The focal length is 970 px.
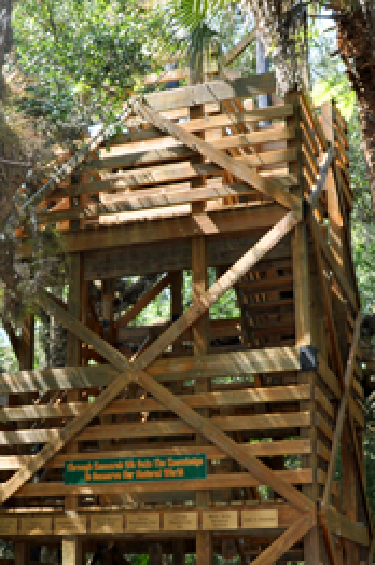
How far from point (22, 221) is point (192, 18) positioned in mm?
2842

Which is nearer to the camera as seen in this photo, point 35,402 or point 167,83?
point 35,402

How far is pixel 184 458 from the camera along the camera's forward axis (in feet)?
31.3

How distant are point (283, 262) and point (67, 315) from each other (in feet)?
8.91

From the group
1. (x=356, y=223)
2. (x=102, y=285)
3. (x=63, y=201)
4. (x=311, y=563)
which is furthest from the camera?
(x=356, y=223)

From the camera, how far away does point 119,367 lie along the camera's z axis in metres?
10.1

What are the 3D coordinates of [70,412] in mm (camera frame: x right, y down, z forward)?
(-1269, 1410, 10358)

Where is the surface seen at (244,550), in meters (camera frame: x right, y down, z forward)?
(0.68, 3.17, 11.32)

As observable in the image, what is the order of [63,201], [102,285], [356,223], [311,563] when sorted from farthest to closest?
[356,223] > [102,285] > [63,201] > [311,563]

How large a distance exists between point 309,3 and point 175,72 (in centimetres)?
397

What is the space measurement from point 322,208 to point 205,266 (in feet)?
6.75

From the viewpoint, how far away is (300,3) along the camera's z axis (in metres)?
9.22

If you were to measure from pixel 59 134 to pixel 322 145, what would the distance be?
129 inches

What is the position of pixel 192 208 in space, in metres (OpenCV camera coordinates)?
(0.05, -0.78, 10.44)

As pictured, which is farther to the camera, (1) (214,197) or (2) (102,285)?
(2) (102,285)

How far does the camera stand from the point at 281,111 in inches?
402

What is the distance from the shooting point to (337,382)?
1113 centimetres

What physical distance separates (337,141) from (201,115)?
2.41 metres

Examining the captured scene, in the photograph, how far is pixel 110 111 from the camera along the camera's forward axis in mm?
11971

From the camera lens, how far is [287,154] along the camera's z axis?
10.2 meters

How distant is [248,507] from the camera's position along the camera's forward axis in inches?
366

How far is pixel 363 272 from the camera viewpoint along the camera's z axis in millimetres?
19900

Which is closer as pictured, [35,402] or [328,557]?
[328,557]
